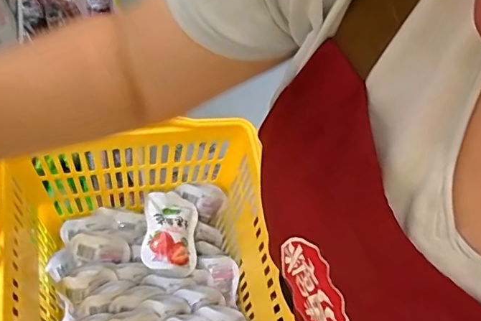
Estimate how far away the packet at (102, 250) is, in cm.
61.0
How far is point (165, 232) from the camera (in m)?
0.630
